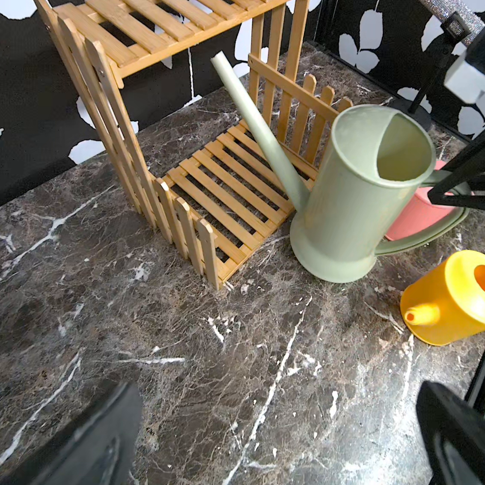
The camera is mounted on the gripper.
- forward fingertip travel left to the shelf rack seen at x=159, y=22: 270 millimetres
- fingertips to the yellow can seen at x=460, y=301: 341 millimetres
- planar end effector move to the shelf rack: 114 millimetres to the left; 131 millimetres up
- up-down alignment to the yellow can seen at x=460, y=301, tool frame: 141 millimetres down
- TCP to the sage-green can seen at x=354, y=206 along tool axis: 234 millimetres
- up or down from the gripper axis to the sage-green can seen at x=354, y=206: down
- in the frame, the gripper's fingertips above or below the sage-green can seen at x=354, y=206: below
